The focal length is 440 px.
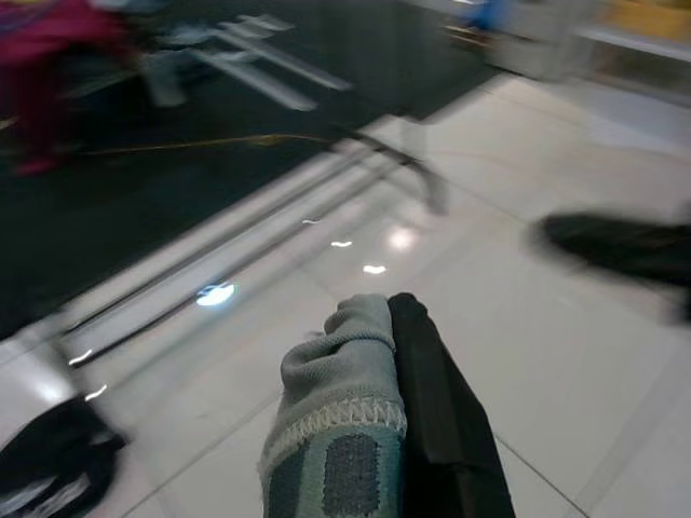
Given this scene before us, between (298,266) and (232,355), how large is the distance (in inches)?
11.28

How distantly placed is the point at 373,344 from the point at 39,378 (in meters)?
1.183

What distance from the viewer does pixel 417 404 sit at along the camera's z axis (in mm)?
69

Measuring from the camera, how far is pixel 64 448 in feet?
2.808

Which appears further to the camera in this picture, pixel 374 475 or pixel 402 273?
pixel 402 273

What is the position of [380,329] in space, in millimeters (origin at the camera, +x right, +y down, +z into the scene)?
(6, 14, 86)

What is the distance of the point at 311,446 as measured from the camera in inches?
2.56

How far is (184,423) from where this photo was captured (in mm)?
903

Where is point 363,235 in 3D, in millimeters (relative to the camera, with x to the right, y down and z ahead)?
(37, -59, 1197)

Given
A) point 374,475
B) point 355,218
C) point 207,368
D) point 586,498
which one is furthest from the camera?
point 355,218

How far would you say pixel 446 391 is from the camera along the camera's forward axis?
7.1cm

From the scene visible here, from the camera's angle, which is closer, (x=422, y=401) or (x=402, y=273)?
(x=422, y=401)

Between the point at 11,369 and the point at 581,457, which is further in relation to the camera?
the point at 11,369

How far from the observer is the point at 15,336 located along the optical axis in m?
1.068

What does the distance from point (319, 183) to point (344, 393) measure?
129.2cm

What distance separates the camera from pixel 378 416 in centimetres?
6.6

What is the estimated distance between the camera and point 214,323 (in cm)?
105.0

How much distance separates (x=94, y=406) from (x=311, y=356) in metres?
1.043

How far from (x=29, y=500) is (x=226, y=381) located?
0.394 m

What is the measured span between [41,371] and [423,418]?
120.2 cm

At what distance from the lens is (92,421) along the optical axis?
88.9 centimetres

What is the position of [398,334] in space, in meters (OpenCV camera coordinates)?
(0.010, 0.015, 0.086)

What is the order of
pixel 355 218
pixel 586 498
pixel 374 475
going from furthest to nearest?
1. pixel 355 218
2. pixel 586 498
3. pixel 374 475
